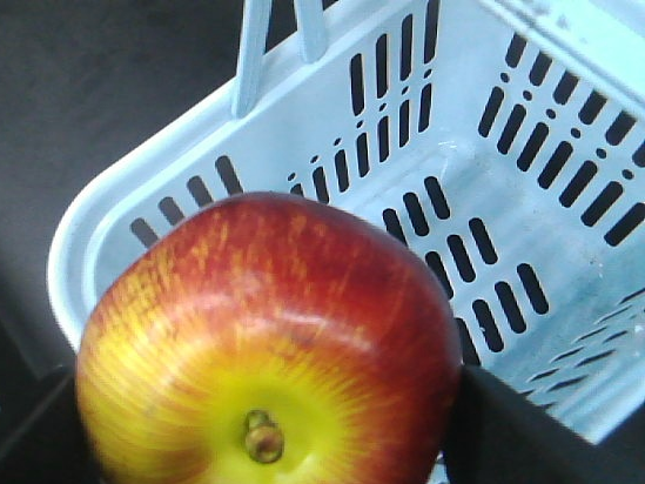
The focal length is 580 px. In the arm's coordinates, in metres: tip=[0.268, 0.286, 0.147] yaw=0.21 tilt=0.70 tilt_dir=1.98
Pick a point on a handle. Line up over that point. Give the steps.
Handle: pixel (254, 52)
Where the gripper would land: (269, 407)
Error right in the picture ≈ -0.015 m
Error up in the picture ≈ 0.132 m
Picture right, in the arm's axes = (cos(yaw), sin(yaw)) = (cos(0.21), sin(0.21)) = (0.978, 0.208)
Picture up, in the arm's axes = (-sin(yaw), cos(yaw)) = (-0.208, 0.978)
Move = error right × picture right + error up × picture up = -0.015 × (0.978, 0.208) + 0.132 × (-0.208, 0.978) = (-0.042, 0.126) m
Goal = tip + move = (0.268, 0.286) + (-0.042, 0.126) = (0.226, 0.412) m
Length of the move = √((-0.042)² + 0.126²) = 0.133 m
Lined up already (within 0.02 m)? 0.133 ≥ 0.02, so no
